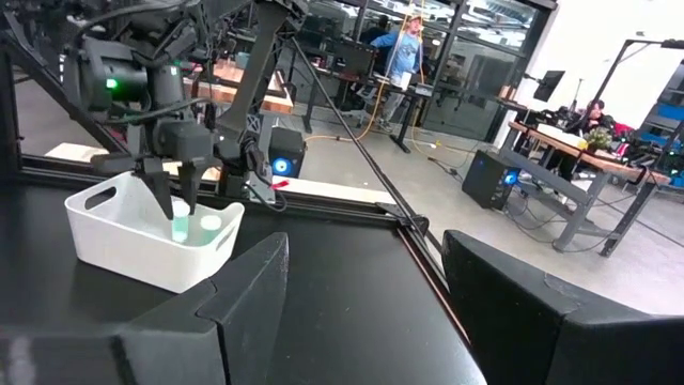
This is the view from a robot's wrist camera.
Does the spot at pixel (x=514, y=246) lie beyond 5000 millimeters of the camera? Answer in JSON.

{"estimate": false}

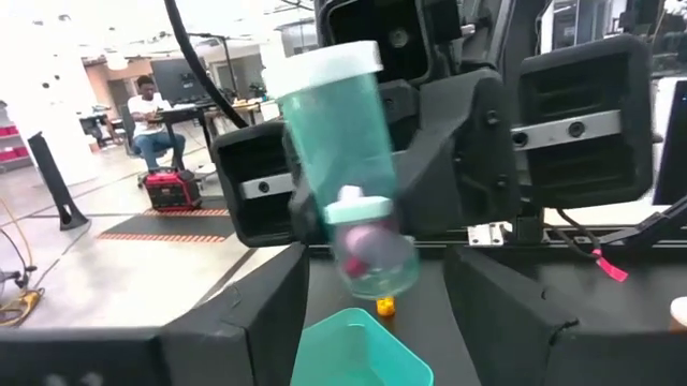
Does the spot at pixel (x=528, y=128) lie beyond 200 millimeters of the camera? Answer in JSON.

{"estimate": false}

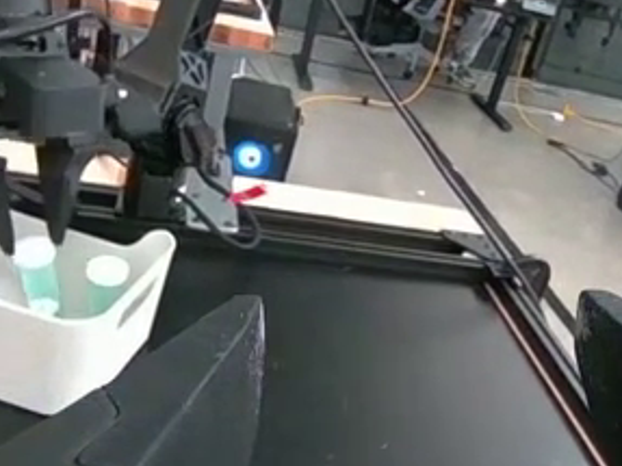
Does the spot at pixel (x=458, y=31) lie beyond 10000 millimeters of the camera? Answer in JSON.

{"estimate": false}

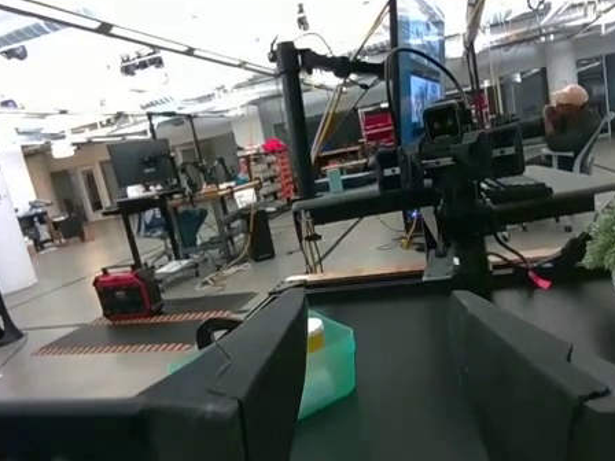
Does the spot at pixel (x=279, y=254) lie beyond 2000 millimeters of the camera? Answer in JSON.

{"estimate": true}

